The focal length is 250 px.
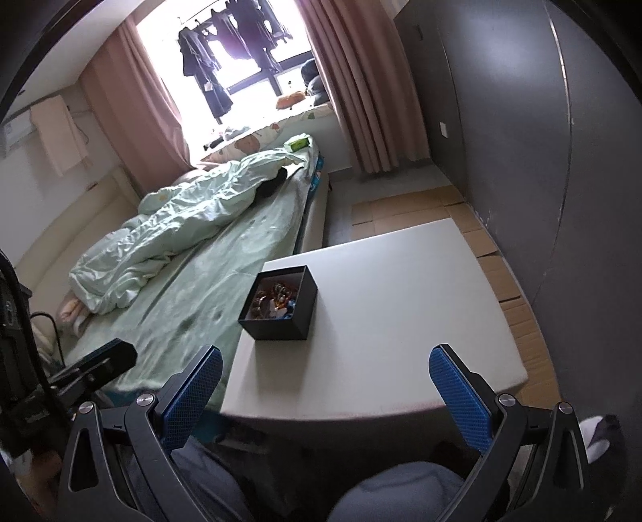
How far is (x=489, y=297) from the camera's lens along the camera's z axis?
30.3 centimetres

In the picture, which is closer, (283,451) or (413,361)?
(413,361)

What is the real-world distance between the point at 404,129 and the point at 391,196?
1.746 feet

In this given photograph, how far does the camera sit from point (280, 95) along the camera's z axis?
2.114m

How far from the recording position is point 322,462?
0.546m

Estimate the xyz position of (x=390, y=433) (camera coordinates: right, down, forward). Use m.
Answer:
(0.109, 0.262, 0.340)

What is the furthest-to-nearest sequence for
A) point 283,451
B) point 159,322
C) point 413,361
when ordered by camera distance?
point 159,322
point 283,451
point 413,361

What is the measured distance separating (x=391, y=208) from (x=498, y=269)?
2.394ft

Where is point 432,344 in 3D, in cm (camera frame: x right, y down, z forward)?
(14.4, 9.0, 29.7)

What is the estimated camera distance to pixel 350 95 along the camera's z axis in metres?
1.283

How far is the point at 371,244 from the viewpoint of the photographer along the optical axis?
490mm

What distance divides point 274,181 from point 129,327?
776 millimetres

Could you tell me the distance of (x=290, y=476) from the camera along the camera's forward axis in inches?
21.09

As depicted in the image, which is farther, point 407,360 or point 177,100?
point 177,100

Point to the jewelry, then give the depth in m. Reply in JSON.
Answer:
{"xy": [275, 301], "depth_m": 0.419}

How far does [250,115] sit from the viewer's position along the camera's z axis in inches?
84.76

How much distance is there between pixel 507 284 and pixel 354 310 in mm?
735

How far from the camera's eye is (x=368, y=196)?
1549 millimetres
